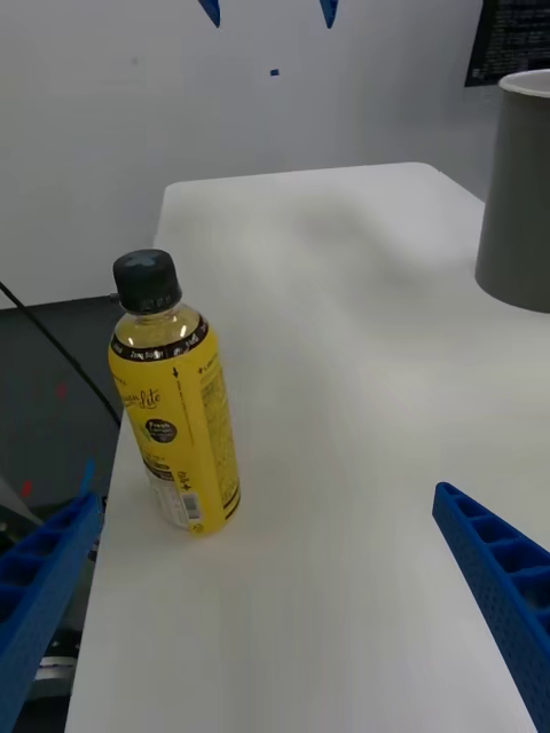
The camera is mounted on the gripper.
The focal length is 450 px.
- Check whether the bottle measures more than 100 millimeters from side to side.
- no
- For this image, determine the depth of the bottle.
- Maybe 240 millimeters.
